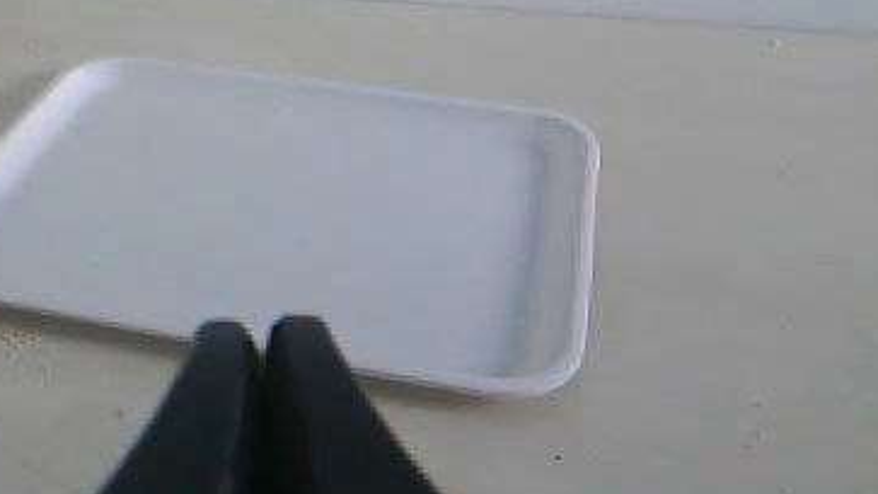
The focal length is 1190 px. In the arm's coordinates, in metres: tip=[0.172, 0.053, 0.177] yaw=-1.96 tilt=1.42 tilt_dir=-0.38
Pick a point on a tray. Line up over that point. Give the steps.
Tray: at (158, 197)
Spot straight below the gripper: below the image
Error right in the image ≈ -0.053 m
Error up in the image ≈ 0.342 m
Image right, in the arm's axes = (cos(yaw), sin(yaw)) = (cos(-1.96), sin(-1.96)) = (-0.379, -0.925)
Image up, in the arm's axes = (-sin(yaw), cos(yaw)) = (0.925, -0.379)
Move = error right × image right + error up × image up = -0.053 × (-0.379, -0.925) + 0.342 × (0.925, -0.379) = (0.336, -0.081) m
New position = tip + move = (0.172, 0.053) + (0.336, -0.081) = (0.508, -0.028) m
Length of the move = √(0.336² + (-0.081)²) = 0.346 m
Already lined up (within 0.02 m)? 0.346 ≥ 0.02, so no
